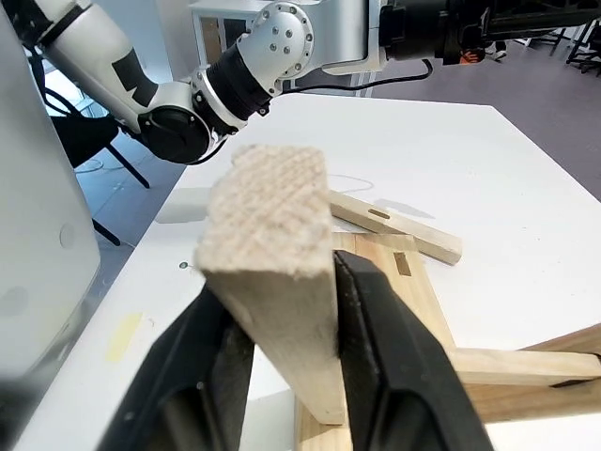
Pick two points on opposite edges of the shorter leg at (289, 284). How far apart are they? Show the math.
True size ≈ 2.5 cm
Edge pixels: (212, 290), (335, 282)
Size in the image = √((335 − 212)² + (290 − 282)²) = 123 px
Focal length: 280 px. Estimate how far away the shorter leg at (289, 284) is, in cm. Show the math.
Distance = focal length × true size / size in the image = 280 × 2.5 / 123 = 5.7 cm
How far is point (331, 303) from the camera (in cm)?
6.4
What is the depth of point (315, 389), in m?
0.119
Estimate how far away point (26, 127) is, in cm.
23.6
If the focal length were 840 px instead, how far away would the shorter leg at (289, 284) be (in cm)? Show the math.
Distance = focal length × true size / size in the image = 840 × 2.5 / 123 = 17.1 cm
